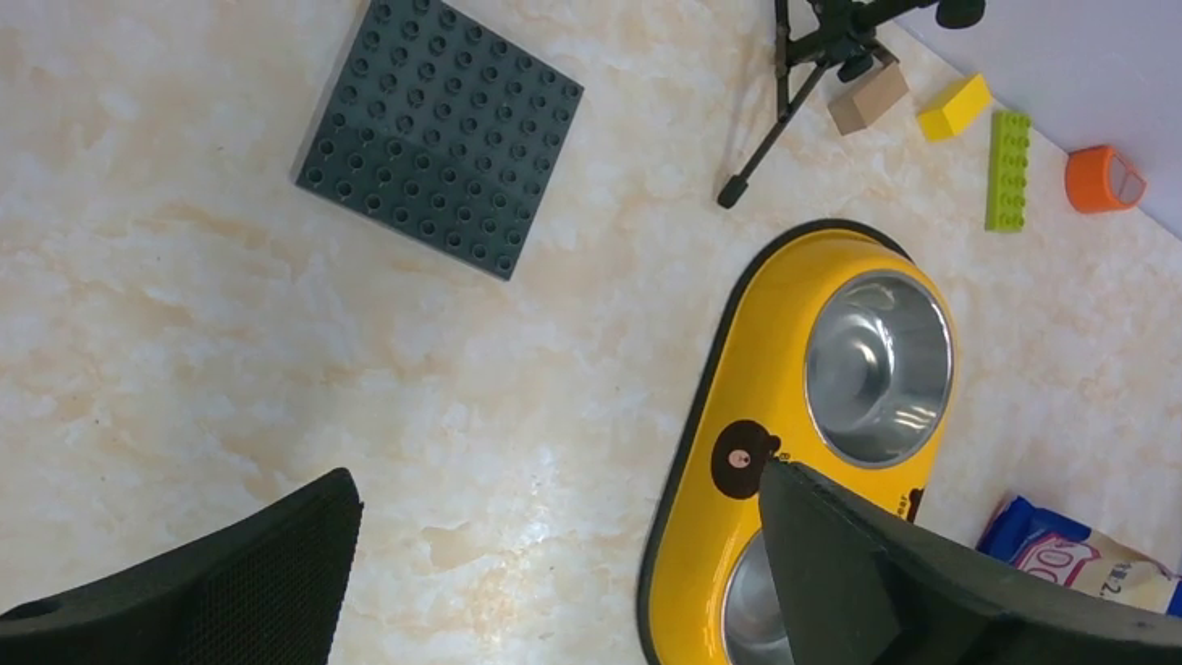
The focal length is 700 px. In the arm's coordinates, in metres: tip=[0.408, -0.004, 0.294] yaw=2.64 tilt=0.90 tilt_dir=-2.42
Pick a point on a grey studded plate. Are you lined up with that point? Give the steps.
Grey studded plate: at (440, 131)
Where the gripper would land, going straight down: (378, 405)
Offset right in the picture: about 0.033 m
Offset up in the picture: about 0.155 m
Picture right, in the arm's axes = (cos(yaw), sin(yaw)) = (cos(2.64), sin(2.64)) = (-0.877, 0.481)
Picture up, in the arm's axes = (-sin(yaw), cos(yaw)) = (-0.481, -0.877)
Move = offset right * picture right + offset up * picture up = 0.033 * (-0.877, 0.481) + 0.155 * (-0.481, -0.877) = (-0.103, -0.120) m
Goal = tip + move = (0.408, -0.004) + (-0.103, -0.120) = (0.305, -0.124) m
Distance to move = sqrt((-0.103)^2 + (-0.120)^2) = 0.158 m
Lined up (within 0.02 m)? 0.158 >= 0.02, so no
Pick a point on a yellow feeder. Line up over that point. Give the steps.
Yellow feeder: at (775, 374)
Where the gripper would land, going straight down: (378, 405)
Offset right in the picture: about 0.250 m
Offset up in the picture: about 0.017 m
Picture right, in the arm's axes = (cos(yaw), sin(yaw)) = (cos(2.64), sin(2.64)) = (-0.877, 0.481)
Picture up, in the arm's axes = (-sin(yaw), cos(yaw)) = (-0.481, -0.877)
Move = offset right * picture right + offset up * picture up = 0.250 * (-0.877, 0.481) + 0.017 * (-0.481, -0.877) = (-0.227, 0.105) m
Goal = tip + move = (0.408, -0.004) + (-0.227, 0.105) = (0.181, 0.101) m
Distance to move = sqrt((-0.227)^2 + 0.105^2) = 0.250 m
Lined up already (within 0.02 m)? 0.250 >= 0.02, so no
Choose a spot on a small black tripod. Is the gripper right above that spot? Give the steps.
Small black tripod: at (810, 50)
Where the gripper would land, going straight down: (378, 405)
Offset right in the picture: about 0.258 m
Offset up in the picture: about 0.221 m
Picture right, in the arm's axes = (cos(yaw), sin(yaw)) = (cos(2.64), sin(2.64)) = (-0.877, 0.481)
Picture up, in the arm's axes = (-sin(yaw), cos(yaw)) = (-0.481, -0.877)
Move = offset right * picture right + offset up * picture up = 0.258 * (-0.877, 0.481) + 0.221 * (-0.481, -0.877) = (-0.333, -0.070) m
Goal = tip + move = (0.408, -0.004) + (-0.333, -0.070) = (0.075, -0.074) m
Distance to move = sqrt((-0.333)^2 + (-0.070)^2) = 0.340 m
Lined up (within 0.02 m)? 0.340 >= 0.02, so no
